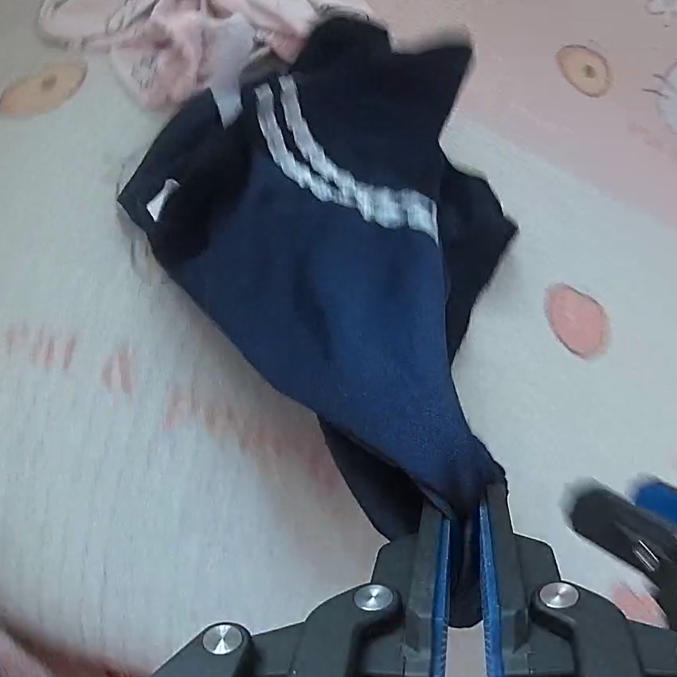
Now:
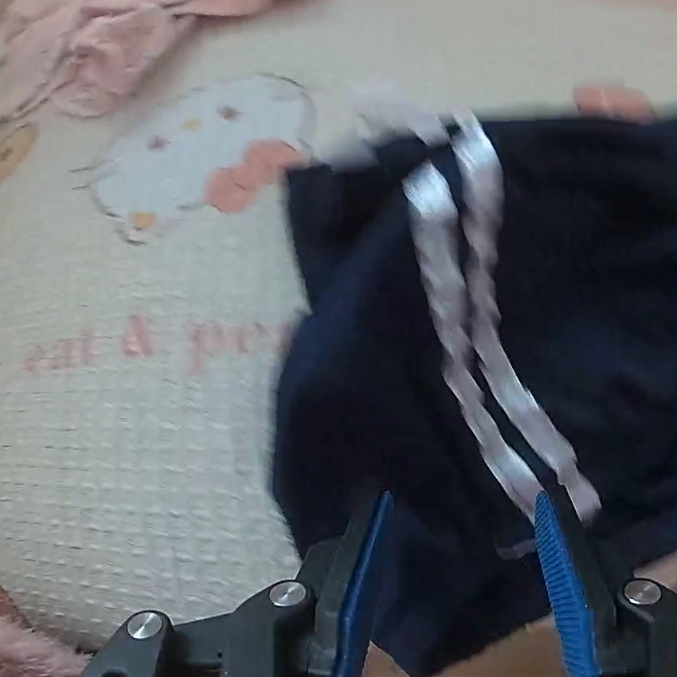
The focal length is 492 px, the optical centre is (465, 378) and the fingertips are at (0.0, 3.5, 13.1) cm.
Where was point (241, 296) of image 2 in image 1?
[221, 377]
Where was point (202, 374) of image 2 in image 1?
[171, 435]
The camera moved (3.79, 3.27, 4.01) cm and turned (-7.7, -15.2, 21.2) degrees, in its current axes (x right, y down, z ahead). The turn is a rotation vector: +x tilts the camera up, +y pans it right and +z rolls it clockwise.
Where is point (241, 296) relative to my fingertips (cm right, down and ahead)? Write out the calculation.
In image 1: (221, 377)
Lens distortion: large, but it mostly cancels out here
Without the rotation = (221, 377) rotated by (7.7, 15.2, -21.2) degrees = (368, 373)
Parallax in x = 368 - 241 = 127 px
Pixels from centre = 368 - 465 = -97 px
Depth = (focal length * move right - pixels from centre * move ahead) / parallax = (492 * 3.79 - (-97) * 4.01) / 127 = (1864.68 - (-388.97)) / 127 = 2253.65 / 127 = 17.7 cm
Right of the camera: about -8.8 cm
Down from the camera: about -3.2 cm
Offset = (right, down, depth) - fingertips = (-8.8, -3.2, 17.7) - (0.0, 3.5, 13.1) = (-8.8, -6.7, 4.6) cm
Between the fingers? no
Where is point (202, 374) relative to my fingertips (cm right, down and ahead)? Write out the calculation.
In image 1: (171, 435)
Lens distortion: large, but it mostly cancels out here
Without the rotation = (171, 435) rotated by (7.7, 15.2, -21.2) degrees = (351, 435)
Parallax in x = 351 - 202 = 149 px
Pixels from centre = 351 - 465 = -114 px
Depth = (focal length * move right - pixels from centre * move ahead) / parallax = (492 * 3.79 - (-114) * 4.01) / 149 = (1864.68 - (-457.14)) / 149 = 2321.82 / 149 = 15.6 cm
Right of the camera: about -9.3 cm
Down from the camera: about -0.1 cm
Offset = (right, down, depth) - fingertips = (-9.3, -0.1, 15.6) - (0.0, 3.5, 13.1) = (-9.3, -3.6, 2.5) cm
Between the fingers? no
